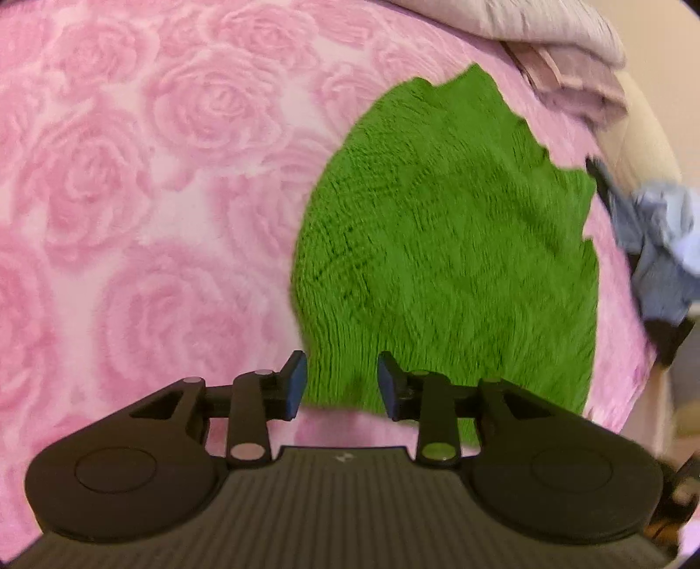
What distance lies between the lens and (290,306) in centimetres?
20.4

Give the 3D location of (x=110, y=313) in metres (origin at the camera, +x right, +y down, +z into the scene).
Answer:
(-0.134, 0.019, 0.150)

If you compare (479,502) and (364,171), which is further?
(364,171)

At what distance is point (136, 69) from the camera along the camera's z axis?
0.620 ft

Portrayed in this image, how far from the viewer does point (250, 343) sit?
185mm

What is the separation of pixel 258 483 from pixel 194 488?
0.041ft

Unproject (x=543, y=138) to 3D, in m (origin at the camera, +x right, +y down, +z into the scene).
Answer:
(0.384, -0.273, 0.507)

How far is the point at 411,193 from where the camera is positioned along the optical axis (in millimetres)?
255

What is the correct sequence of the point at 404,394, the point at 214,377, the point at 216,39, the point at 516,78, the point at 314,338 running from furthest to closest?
the point at 516,78 > the point at 216,39 > the point at 314,338 > the point at 214,377 > the point at 404,394

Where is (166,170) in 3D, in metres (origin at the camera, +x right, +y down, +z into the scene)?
(-0.121, -0.073, 0.187)

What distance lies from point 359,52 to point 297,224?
256mm

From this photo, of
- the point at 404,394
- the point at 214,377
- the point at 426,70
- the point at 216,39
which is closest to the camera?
the point at 404,394

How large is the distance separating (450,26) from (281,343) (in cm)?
64.1

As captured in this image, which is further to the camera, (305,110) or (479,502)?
(305,110)

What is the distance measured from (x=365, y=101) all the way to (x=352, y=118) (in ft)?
0.12

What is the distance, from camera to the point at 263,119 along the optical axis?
0.23 metres

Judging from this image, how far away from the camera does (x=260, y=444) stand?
63mm

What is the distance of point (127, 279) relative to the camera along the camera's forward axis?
0.524 ft

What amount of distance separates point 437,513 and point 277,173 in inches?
8.96

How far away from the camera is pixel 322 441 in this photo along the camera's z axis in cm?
18.5

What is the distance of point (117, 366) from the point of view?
5.66 inches

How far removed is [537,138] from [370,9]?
374 millimetres
